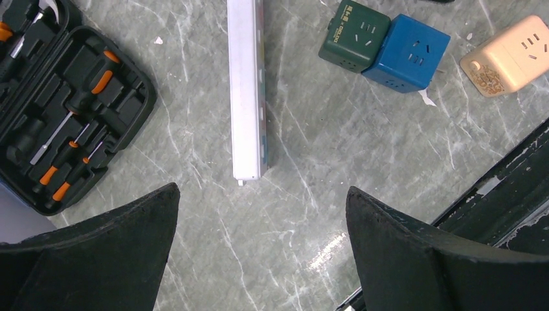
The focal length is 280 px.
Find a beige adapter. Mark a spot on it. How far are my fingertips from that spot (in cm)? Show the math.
Where the fingertips would meet: pixel (262, 190), depth ≈ 14.9 cm
Beige adapter: pixel (507, 61), depth ≈ 28.0 cm
Ahead = object depth − fingertip depth = 28.0 − 14.9 = 13.1 cm
Right of the fingertips ≈ 24.3 cm
Down from the fingertips ≈ -11.4 cm
Total distance = √(ahead² + right² + down²) = √(13.1² + 24.3² + (-11.4)²) = 29.9 cm
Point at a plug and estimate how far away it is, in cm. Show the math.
Pixel: (359, 26)
Opposite edges: (328, 25), (379, 48)
Size in the image = √((379 − 328)² + (48 − 25)²) = 56 px
Physical size ≈ 5.9 cm
Distance = focal length × physical size / size in the image = 280 × 5.9 / 56 = 29.5 cm
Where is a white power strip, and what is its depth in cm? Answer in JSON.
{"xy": [241, 43], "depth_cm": 29.3}
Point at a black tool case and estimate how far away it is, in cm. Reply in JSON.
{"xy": [65, 46], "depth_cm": 37.1}
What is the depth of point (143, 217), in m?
0.11
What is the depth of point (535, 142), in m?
0.33
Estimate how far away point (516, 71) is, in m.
0.28
